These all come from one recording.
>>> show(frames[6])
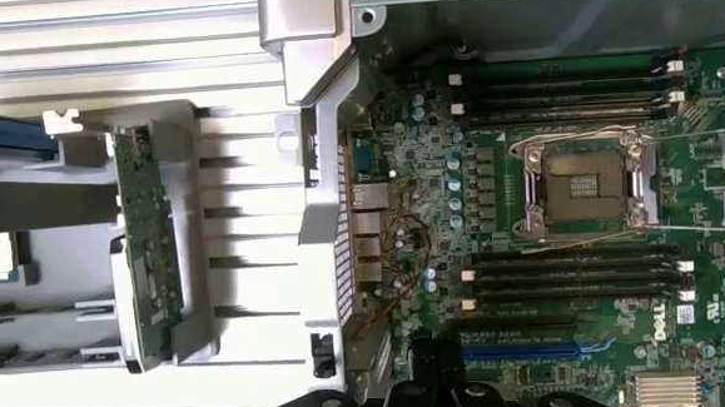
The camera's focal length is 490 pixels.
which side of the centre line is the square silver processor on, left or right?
right
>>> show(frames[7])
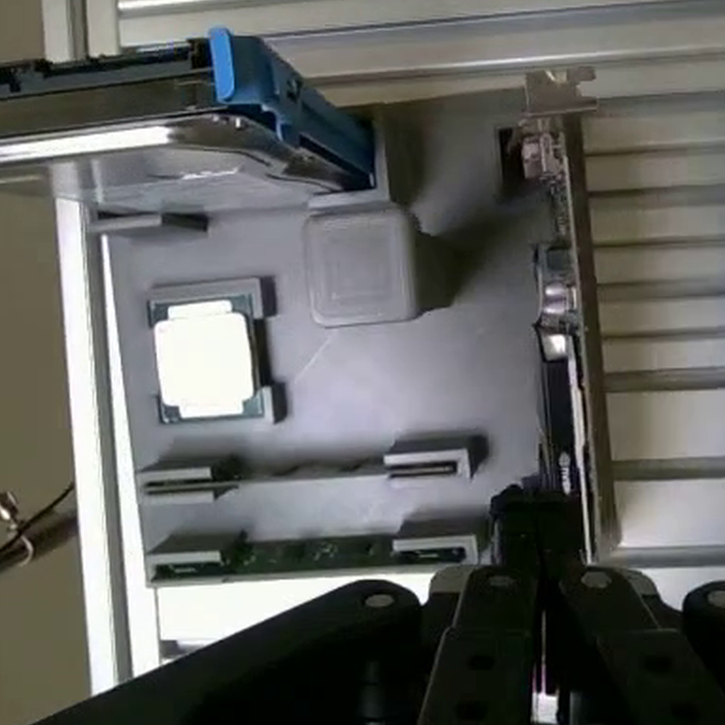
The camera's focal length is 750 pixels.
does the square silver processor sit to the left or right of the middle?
left
